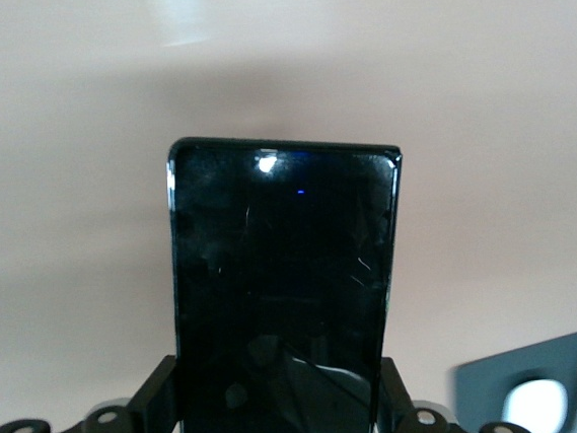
Which of the two, the slab at (280, 269) or the spot at (463, 92), is further from the camera?
spot at (463, 92)
From the spot at (379, 146), how far is the spot at (450, 421) in m? Number only.
0.086
So how far away from us is the spot at (250, 313) in this picture in m? Number only.
0.126
What distance is the spot at (379, 146) from the camera at in m? Number only.
0.115
Distance from camera to the spot at (316, 210): does it exceed 0.2 m? Return a boolean.
False
Straight-line distance, the spot at (463, 92) to the slab at (280, 269) in m? Number only.
0.234
Measured from the camera, is the spot at (491, 202) farther than the spot at (450, 421)? Return a boolean.
True
Camera distance of the spot at (109, 353) in m? Number only.
0.347
